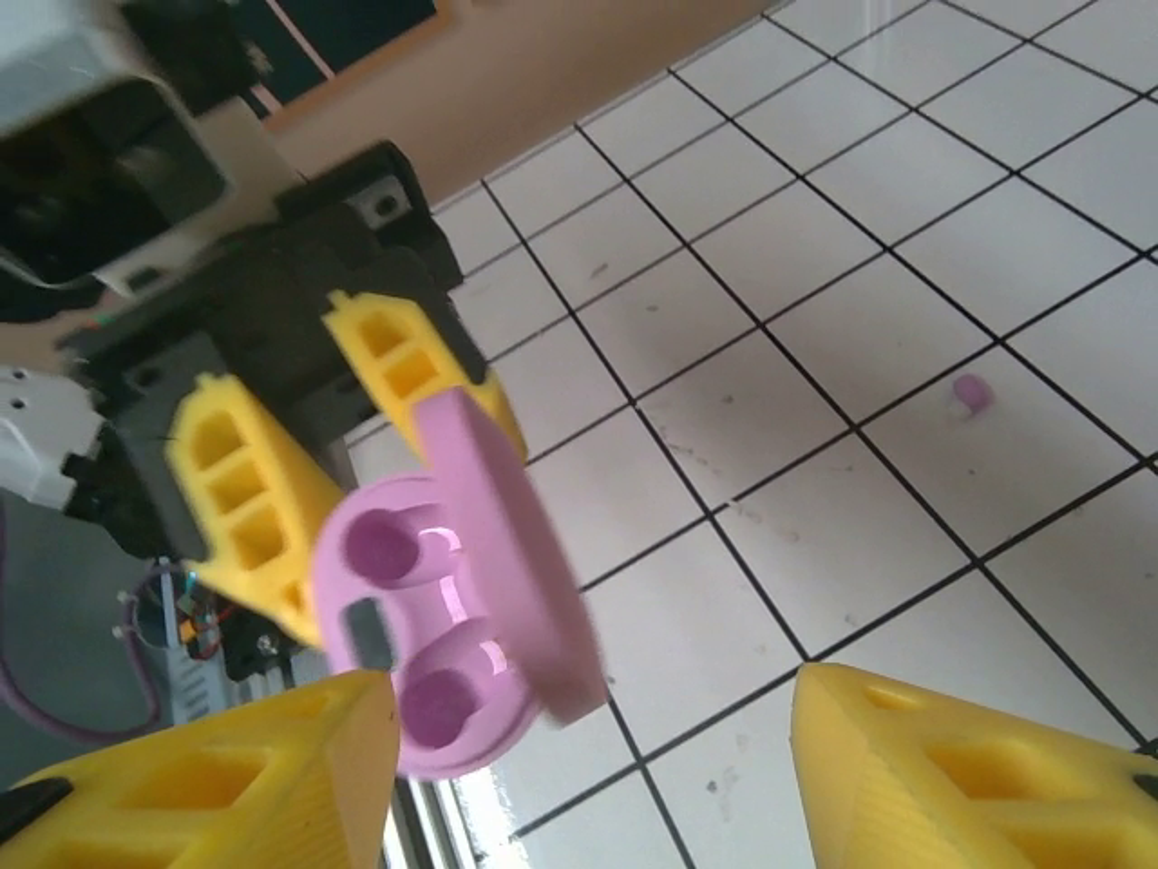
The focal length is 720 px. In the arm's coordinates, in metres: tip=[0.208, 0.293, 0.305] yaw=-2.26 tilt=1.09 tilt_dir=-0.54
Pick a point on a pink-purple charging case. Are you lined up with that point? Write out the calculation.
Pink-purple charging case: pixel (444, 583)
Where the gripper would land if lowered vertically: (773, 865)
Offset right in the image ≈ -0.037 m
Offset up in the image ≈ 0.032 m
Image right, in the arm's axes = (cos(yaw), sin(yaw)) = (cos(-2.26), sin(-2.26)) = (-0.636, -0.772)
Image up, in the arm's axes = (-sin(yaw), cos(yaw)) = (0.772, -0.636)
Move = offset right × image right + offset up × image up = -0.037 × (-0.636, -0.772) + 0.032 × (0.772, -0.636) = (0.048, 0.008) m
Goal = tip + move = (0.208, 0.293) + (0.048, 0.008) = (0.256, 0.301) m
Length of the move = √(0.048² + 0.008²) = 0.049 m
Lined up (within 0.02 m)? 0.049 ≥ 0.02, so no
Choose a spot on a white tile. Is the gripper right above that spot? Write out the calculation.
White tile: pixel (681, 614)
Where the gripper would land if lowered vertically: (773, 865)
Offset right in the image ≈ -0.030 m
Offset up in the image ≈ 0.122 m
Image right, in the arm's axes = (cos(yaw), sin(yaw)) = (cos(-2.26), sin(-2.26)) = (-0.636, -0.772)
Image up, in the arm's axes = (-sin(yaw), cos(yaw)) = (0.772, -0.636)
Move = offset right × image right + offset up × image up = -0.030 × (-0.636, -0.772) + 0.122 × (0.772, -0.636) = (0.113, -0.054) m
Goal = tip + move = (0.208, 0.293) + (0.113, -0.054) = (0.321, 0.239) m
Length of the move = √(0.113² + (-0.054)²) = 0.125 m
Lined up (within 0.02 m)? 0.125 ≥ 0.02, so no
